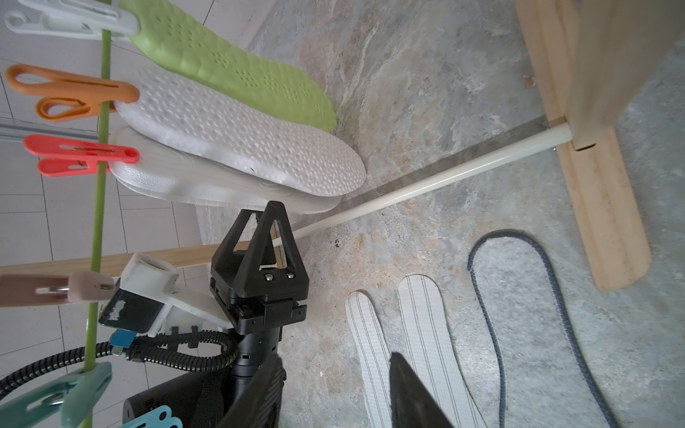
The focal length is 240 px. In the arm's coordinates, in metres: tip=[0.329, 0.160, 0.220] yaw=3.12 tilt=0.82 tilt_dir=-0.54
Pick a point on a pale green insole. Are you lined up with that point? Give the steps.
Pale green insole: at (174, 40)
Where the gripper would land if it went straight down: (469, 266)
Offset right in the picture ≈ -0.166 m
Offset up in the picture ≈ 0.176 m
Picture right, in the arm's axes = (cos(yaw), sin(yaw)) = (cos(3.12), sin(3.12)) = (-1.000, 0.022)
Picture up, in the arm's axes = (-sin(yaw), cos(yaw)) = (-0.022, -1.000)
Move = offset right × picture right + offset up × picture up = -0.166 × (-1.000, 0.022) + 0.176 × (-0.022, -1.000) = (0.162, -0.180) m
Goal = tip + move = (0.329, 0.160) + (0.162, -0.180) = (0.491, -0.020) m
Distance to move = √(0.162² + (-0.180)²) = 0.242 m
Lined up (within 0.02 m)? 0.242 ≥ 0.02, so no
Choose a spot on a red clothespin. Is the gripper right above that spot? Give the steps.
Red clothespin: at (72, 156)
Where the gripper would land if it went straight down: (469, 266)
Offset right in the picture ≈ -0.148 m
Offset up in the picture ≈ 0.084 m
Picture right, in the arm's axes = (cos(yaw), sin(yaw)) = (cos(3.12), sin(3.12)) = (-1.000, 0.022)
Picture up, in the arm's axes = (-sin(yaw), cos(yaw)) = (-0.022, -1.000)
Move = offset right × picture right + offset up × picture up = -0.148 × (-1.000, 0.022) + 0.084 × (-0.022, -1.000) = (0.146, -0.087) m
Goal = tip + move = (0.329, 0.160) + (0.146, -0.087) = (0.475, 0.073) m
Distance to move = √(0.146² + (-0.087)²) = 0.170 m
Lined up (within 0.02 m)? 0.170 ≥ 0.02, so no
